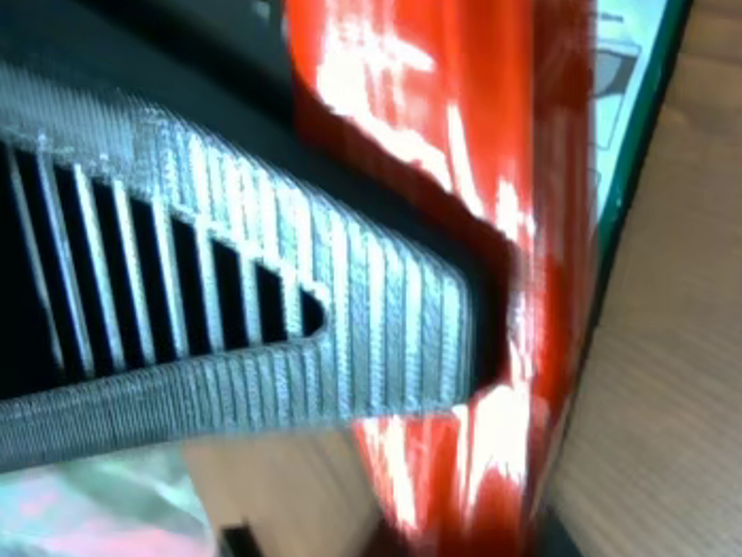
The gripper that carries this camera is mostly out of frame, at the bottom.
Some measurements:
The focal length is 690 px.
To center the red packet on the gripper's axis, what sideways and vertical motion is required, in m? For the TCP to aim directly at the red packet, the required in-plane correction is 0.002 m left and 0.069 m up.
